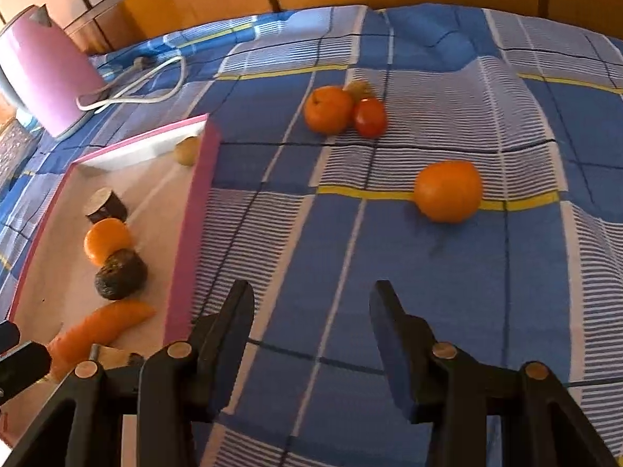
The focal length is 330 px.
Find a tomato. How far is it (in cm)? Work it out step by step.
Pixel: (369, 113)
Edges: (353, 118), (386, 118)
Size in pixels = 386 − 353 = 33 px
Physical size ≈ 2.4 cm
Distance from the camera = focal length × physical size / size in pixels = 330 × 2.4 / 33 = 24.0 cm
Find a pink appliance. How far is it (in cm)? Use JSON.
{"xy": [64, 77], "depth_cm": 38.3}
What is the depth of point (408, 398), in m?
0.065
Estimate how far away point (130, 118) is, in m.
0.372
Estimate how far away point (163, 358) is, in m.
0.069
